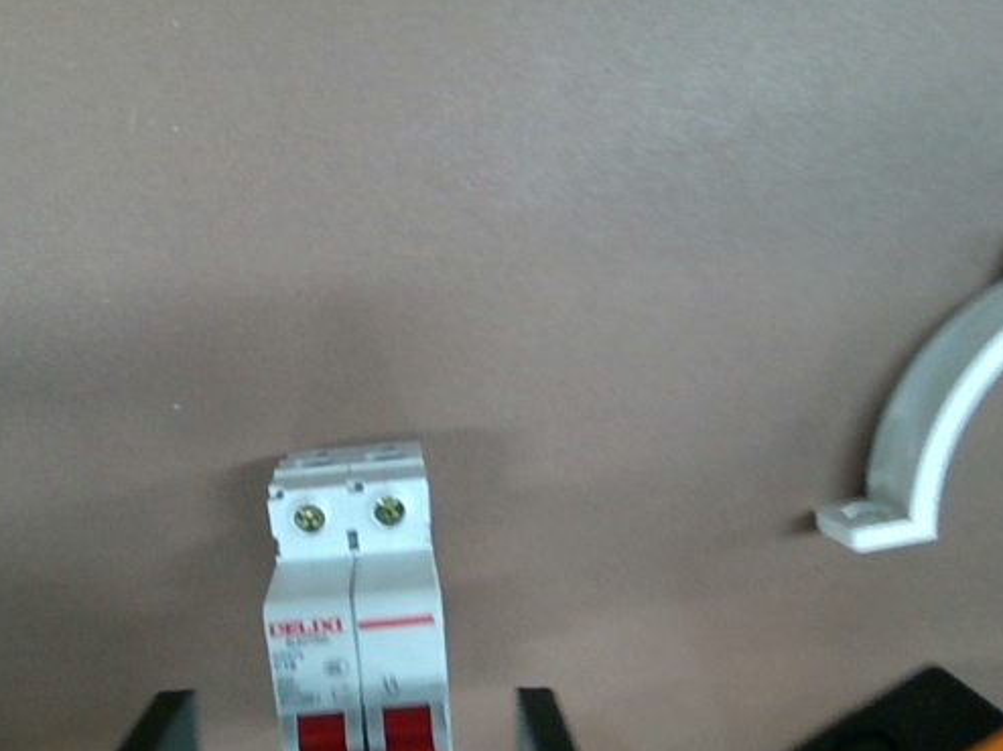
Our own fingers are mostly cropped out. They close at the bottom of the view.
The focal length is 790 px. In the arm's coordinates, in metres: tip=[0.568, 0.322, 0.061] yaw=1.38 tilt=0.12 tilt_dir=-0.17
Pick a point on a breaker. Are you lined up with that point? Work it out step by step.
Breaker: at (354, 622)
Spot straight below the gripper: (355, 721)
Offset right in the image ≈ 0.000 m
Offset up in the image ≈ 0.025 m
Image right, in the arm's axes = (cos(yaw), sin(yaw)) = (cos(1.38), sin(1.38)) = (0.190, 0.982)
Image up, in the arm's axes = (-sin(yaw), cos(yaw)) = (-0.982, 0.190)
Move = offset right × image right + offset up × image up = 0.000 × (0.190, 0.982) + 0.025 × (-0.982, 0.190) = (-0.025, 0.005) m
Goal = tip + move = (0.568, 0.322) + (-0.025, 0.005) = (0.543, 0.327) m
Length of the move = √((-0.025)² + 0.005²) = 0.025 m
Lined up (within 0.02 m)? 0.025 ≥ 0.02, so no
